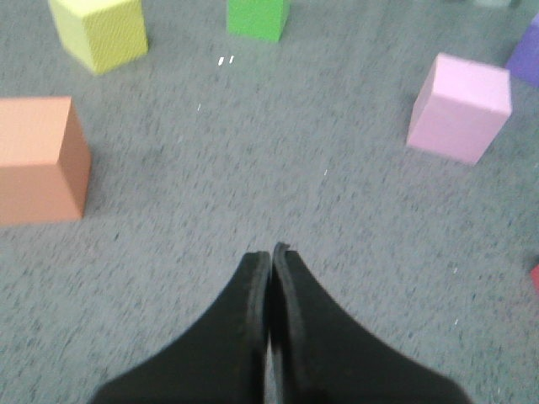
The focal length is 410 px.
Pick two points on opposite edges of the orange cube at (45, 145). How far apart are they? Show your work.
Real size ≈ 8.6 cm
Edge pixels: (45, 98), (45, 221)
Size in the image = 221 − 98 = 123 px
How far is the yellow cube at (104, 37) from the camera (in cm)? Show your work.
Real size ≈ 8.2 cm
Edge pixels: (60, 37), (146, 37)
Size in the image = 146 − 60 = 86 px
Depth = focal length × real size ÷ size in the image = 410 × 8.2 ÷ 86 = 39.1 cm
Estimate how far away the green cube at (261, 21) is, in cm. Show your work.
Real size ≈ 6.4 cm
Edge pixels: (227, 21), (285, 21)
Size in the image = 285 − 227 = 58 px
Depth = focal length × real size ÷ size in the image = 410 × 6.4 ÷ 58 = 45.2 cm
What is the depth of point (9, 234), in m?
0.29
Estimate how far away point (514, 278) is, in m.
0.30
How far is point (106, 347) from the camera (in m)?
0.25
